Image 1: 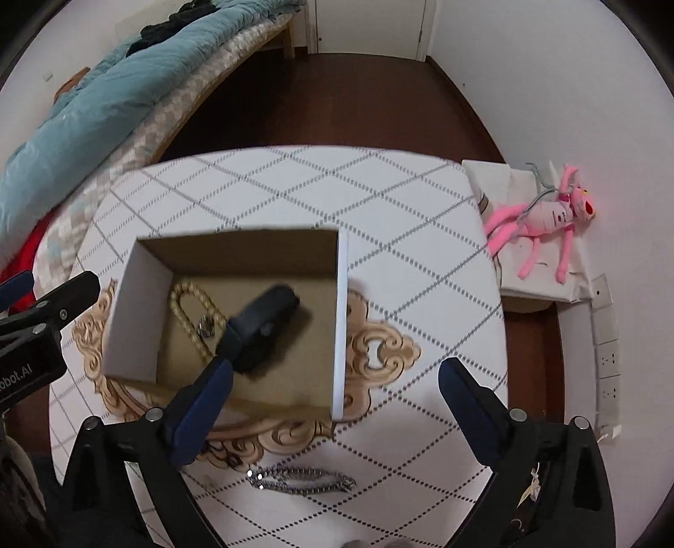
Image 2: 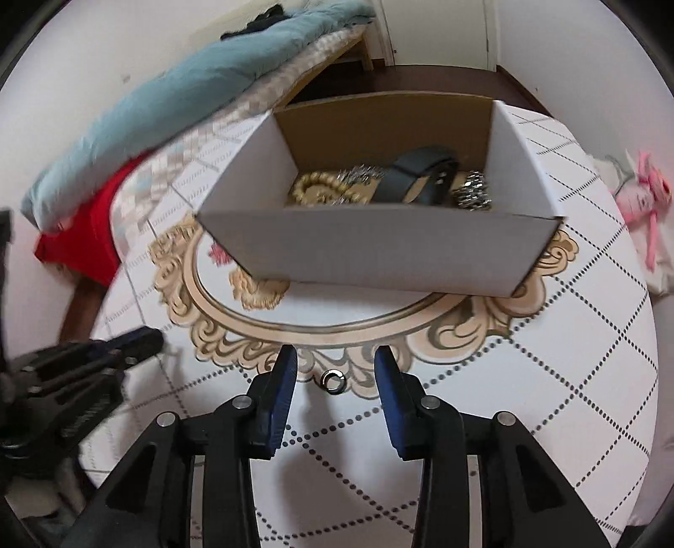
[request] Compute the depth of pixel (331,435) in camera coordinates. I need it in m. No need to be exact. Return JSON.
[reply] {"result_m": 0.12}
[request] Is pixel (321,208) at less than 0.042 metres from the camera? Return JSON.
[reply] {"result": false}
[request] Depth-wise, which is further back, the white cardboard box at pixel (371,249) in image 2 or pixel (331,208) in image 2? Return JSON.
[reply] {"result": "white cardboard box at pixel (371,249) in image 2"}
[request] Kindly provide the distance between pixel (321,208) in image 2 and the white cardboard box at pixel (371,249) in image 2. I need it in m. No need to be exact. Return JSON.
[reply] {"result_m": 0.03}
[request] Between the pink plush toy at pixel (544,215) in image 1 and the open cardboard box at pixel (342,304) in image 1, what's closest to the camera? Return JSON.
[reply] {"result": "open cardboard box"}
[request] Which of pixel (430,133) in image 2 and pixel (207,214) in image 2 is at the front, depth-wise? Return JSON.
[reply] {"result": "pixel (207,214) in image 2"}
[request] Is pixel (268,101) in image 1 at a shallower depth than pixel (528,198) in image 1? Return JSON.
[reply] {"result": false}
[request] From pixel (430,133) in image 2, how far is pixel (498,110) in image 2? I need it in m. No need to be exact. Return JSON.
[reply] {"result_m": 0.06}
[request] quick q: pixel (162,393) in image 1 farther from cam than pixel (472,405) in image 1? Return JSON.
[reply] {"result": true}
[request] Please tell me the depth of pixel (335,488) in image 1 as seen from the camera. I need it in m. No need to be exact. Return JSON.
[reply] {"result_m": 0.16}
